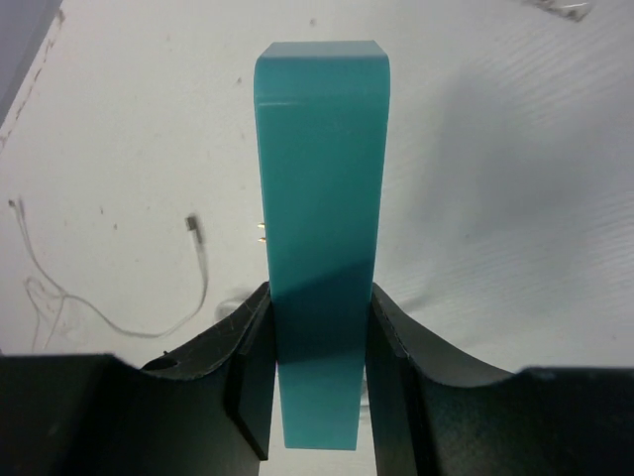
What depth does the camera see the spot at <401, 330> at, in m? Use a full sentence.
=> The spot at <401, 330> appears at a camera distance of 0.094 m.
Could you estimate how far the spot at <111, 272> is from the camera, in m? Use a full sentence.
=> Measured from the camera, the spot at <111, 272> is 0.470 m away.
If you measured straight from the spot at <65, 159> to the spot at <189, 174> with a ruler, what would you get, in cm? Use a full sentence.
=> The vector from the spot at <65, 159> to the spot at <189, 174> has a length of 20.7 cm.
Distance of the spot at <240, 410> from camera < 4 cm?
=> no
